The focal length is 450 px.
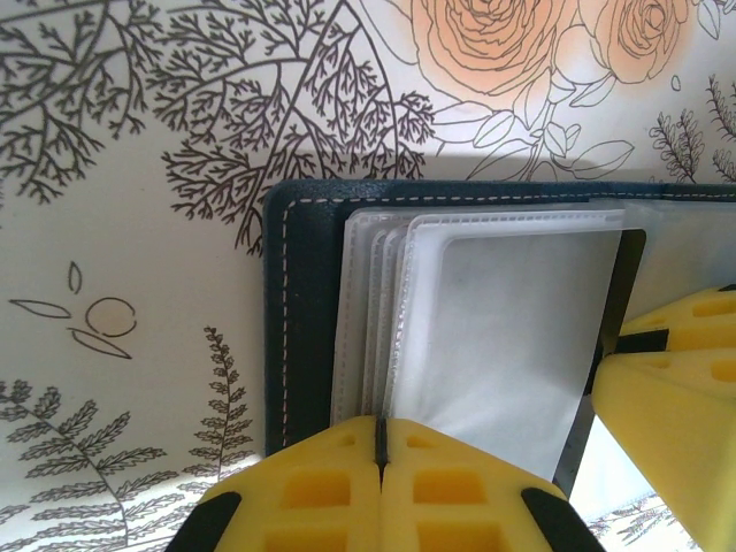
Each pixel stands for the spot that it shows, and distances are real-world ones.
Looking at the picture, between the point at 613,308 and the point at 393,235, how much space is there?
65mm

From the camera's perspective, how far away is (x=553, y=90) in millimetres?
95

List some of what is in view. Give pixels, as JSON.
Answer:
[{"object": "clear sleeves", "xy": [495, 323]}]

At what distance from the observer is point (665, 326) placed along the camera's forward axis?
0.371 ft

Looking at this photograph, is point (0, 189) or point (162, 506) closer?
point (0, 189)

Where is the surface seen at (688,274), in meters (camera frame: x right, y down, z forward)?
(0.087, -0.001, 0.122)

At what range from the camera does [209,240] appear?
76mm

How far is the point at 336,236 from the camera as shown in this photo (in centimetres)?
8.0

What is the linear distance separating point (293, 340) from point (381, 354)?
17mm

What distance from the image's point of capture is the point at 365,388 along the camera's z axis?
9.0 centimetres

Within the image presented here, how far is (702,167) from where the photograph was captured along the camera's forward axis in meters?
0.12

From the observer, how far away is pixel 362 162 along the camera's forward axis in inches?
3.27

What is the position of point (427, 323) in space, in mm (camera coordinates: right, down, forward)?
(11, 9, 86)

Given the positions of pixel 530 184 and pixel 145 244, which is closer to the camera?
pixel 145 244

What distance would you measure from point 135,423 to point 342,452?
0.128 ft

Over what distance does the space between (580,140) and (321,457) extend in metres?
0.09

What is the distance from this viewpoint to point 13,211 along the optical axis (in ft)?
0.21

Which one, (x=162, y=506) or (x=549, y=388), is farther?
(x=549, y=388)
